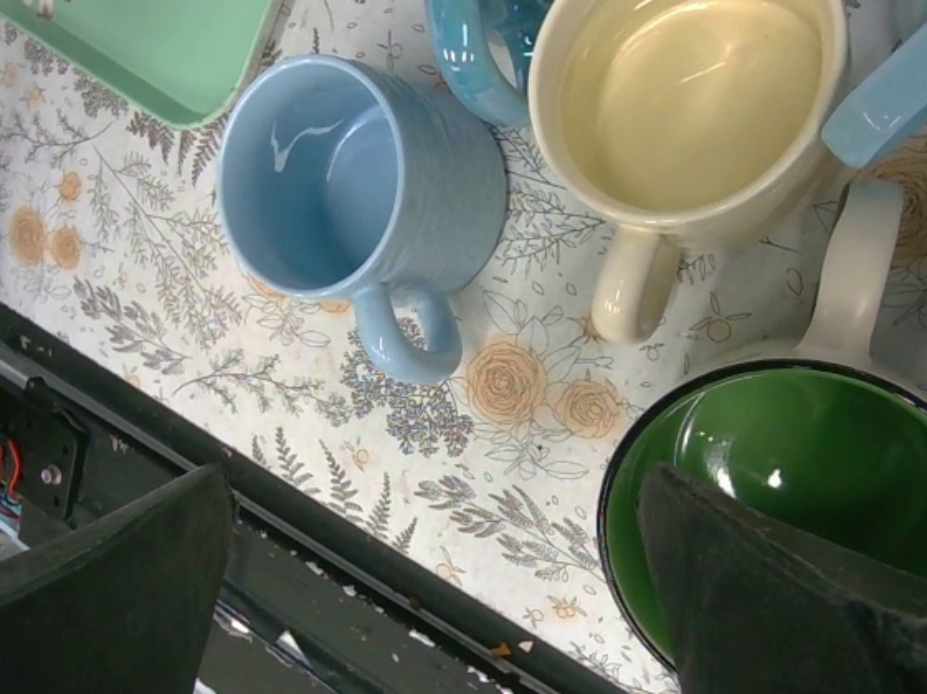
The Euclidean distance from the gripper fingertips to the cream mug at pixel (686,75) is 8.7 inches.
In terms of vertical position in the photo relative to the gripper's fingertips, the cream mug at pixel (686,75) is further up.
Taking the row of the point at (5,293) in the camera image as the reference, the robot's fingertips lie below it.
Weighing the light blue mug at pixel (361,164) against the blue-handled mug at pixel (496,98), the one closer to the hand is the blue-handled mug.
